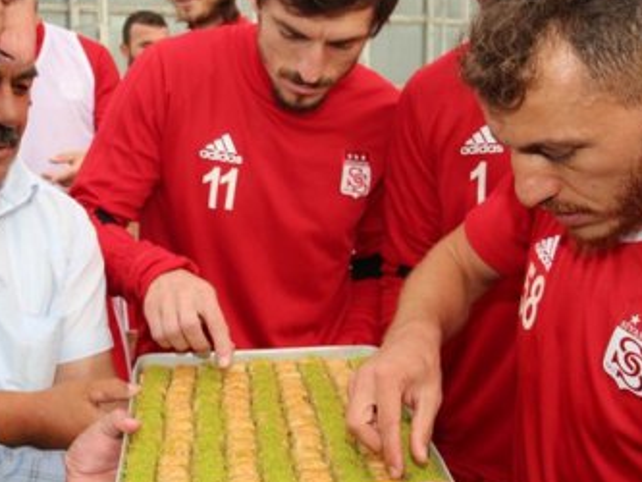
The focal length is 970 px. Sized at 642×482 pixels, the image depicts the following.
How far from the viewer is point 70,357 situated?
9.75 ft

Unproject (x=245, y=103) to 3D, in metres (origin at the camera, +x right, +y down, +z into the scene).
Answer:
(-0.27, -0.50, 3.51)

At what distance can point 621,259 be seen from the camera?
2.23 m

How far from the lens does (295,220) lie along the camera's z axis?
137 inches

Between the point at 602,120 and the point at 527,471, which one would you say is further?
the point at 527,471

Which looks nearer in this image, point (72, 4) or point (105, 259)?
point (105, 259)

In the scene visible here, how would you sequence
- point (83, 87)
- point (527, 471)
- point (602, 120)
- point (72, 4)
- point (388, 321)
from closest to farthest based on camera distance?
point (602, 120), point (527, 471), point (388, 321), point (83, 87), point (72, 4)

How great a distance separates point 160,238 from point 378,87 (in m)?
1.00

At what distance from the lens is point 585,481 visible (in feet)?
7.35

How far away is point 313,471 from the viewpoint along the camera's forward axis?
231 cm

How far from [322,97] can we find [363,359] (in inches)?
38.5

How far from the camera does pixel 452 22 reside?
20898 mm

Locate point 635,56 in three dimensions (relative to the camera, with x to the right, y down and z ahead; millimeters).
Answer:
(641, -377, 2068)

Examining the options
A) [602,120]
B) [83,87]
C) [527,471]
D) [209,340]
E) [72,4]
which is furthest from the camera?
[72,4]

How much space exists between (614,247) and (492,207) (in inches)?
24.7

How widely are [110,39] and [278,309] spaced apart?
1181 cm

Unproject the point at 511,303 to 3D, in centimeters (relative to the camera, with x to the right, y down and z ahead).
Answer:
(61, 20, 318)

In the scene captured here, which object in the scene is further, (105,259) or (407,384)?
(105,259)

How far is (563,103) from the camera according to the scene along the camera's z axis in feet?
6.87

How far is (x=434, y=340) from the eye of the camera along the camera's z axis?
2.67 meters

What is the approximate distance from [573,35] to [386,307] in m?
1.66

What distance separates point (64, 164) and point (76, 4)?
9.83 metres

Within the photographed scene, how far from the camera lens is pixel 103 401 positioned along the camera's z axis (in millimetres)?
2738
